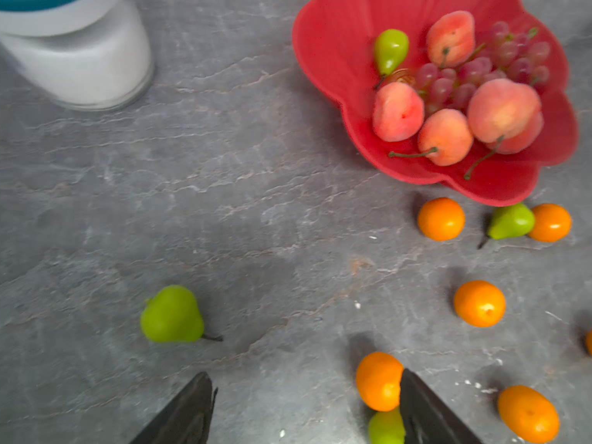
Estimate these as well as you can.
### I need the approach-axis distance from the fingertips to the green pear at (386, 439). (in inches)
1.0 inches from the fingertips.

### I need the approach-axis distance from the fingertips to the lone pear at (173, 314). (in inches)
2.0 inches from the fingertips.

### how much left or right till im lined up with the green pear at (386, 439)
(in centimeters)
Roughly 4.8 centimeters right for the green pear at (386, 439).

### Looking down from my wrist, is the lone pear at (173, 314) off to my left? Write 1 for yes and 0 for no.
1

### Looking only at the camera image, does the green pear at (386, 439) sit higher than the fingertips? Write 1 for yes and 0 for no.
0.

